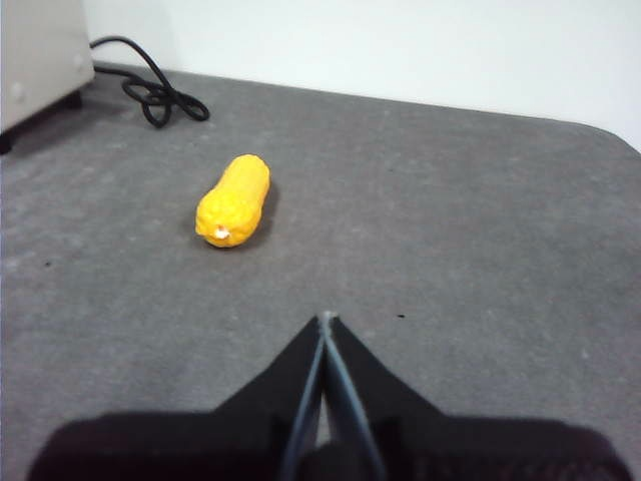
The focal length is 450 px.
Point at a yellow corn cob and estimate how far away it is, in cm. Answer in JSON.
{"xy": [230, 209], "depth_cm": 33.1}
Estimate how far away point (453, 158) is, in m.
0.56
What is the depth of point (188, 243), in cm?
34.9
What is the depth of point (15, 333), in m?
0.26
